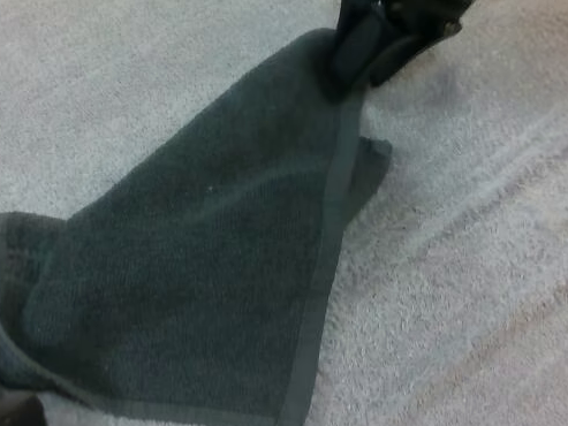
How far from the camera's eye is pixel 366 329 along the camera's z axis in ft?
1.348

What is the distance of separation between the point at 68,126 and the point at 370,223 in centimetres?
20.6

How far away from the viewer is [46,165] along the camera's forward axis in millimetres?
450

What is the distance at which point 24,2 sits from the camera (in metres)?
0.508

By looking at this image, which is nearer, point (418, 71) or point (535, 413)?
point (535, 413)

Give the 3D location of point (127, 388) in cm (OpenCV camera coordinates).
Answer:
(-8.4, 9.5, 38.2)

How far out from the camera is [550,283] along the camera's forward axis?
43.2 cm

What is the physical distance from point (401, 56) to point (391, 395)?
0.702ft

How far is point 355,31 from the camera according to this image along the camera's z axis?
43.8 cm

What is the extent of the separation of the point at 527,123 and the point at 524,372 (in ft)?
0.592

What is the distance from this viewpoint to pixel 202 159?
0.436 meters

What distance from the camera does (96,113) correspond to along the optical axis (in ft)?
1.543

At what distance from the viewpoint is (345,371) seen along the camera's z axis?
39.8cm

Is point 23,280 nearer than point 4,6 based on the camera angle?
Yes

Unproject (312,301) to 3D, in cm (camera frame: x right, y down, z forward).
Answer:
(1.7, 5.2, 41.4)

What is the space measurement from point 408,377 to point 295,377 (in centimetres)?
6.5

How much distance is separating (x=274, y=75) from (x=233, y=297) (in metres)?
0.154

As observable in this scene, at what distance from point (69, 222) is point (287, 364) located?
0.500ft

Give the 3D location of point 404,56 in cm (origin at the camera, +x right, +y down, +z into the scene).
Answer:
(7.9, -10.2, 45.6)

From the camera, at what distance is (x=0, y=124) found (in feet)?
1.514
